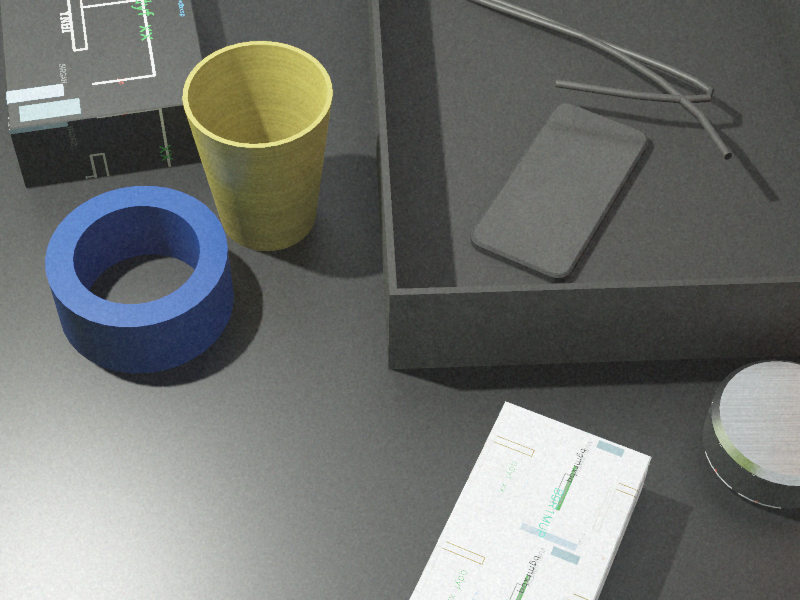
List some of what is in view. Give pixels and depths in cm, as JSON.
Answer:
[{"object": "phone", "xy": [559, 192], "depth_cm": 94.9}]

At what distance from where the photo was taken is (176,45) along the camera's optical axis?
961 millimetres

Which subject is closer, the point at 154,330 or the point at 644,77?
the point at 154,330

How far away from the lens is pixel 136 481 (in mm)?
826

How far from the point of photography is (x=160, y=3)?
985mm

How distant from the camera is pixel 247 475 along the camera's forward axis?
2.723 ft

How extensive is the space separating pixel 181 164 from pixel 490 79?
0.228 meters

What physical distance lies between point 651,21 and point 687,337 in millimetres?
302

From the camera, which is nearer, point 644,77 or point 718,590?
point 718,590

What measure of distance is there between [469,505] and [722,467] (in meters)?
0.153

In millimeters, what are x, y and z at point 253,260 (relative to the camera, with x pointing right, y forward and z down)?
(-94, 925, -25)

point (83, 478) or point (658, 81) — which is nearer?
point (83, 478)

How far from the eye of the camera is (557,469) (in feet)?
2.602

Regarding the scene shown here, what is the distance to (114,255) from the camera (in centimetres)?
91.5

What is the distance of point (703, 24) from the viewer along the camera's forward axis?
106.1cm

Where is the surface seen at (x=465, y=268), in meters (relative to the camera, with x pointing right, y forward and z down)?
(0.042, 0.920, -0.020)

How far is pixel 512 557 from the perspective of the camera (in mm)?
760

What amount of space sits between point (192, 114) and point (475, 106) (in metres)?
0.238
